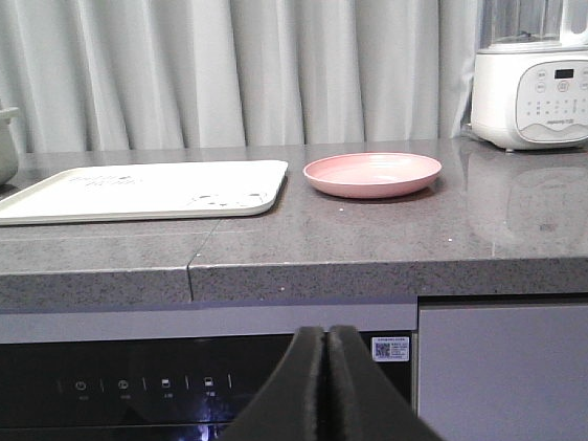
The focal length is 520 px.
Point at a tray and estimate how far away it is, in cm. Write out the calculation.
Position in the image: (91, 191)
Edge pixels: (8, 197), (279, 186)
Span in the image = √((279 - 8)² + (197 - 186)²) = 271 px
Physical span ≈ 37.9 cm
Distance = focal length × physical span / span in the image = 520 × 37.9 / 271 = 72.7 cm
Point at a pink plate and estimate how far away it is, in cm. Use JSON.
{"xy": [370, 175], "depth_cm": 79.3}
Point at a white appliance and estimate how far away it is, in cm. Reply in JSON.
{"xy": [540, 70], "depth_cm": 84.1}
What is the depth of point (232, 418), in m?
0.59
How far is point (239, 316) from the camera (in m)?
0.54
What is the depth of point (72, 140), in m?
1.13
